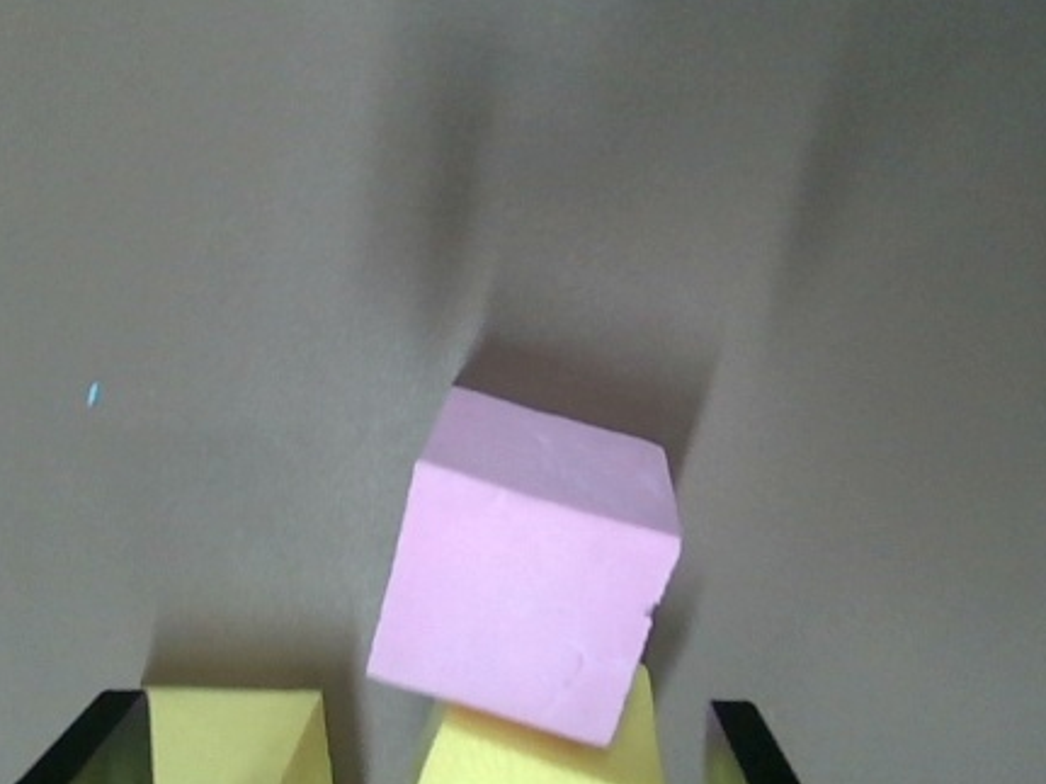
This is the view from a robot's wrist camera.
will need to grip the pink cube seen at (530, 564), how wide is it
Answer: 2.4 inches
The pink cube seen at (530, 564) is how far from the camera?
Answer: 8.6 inches
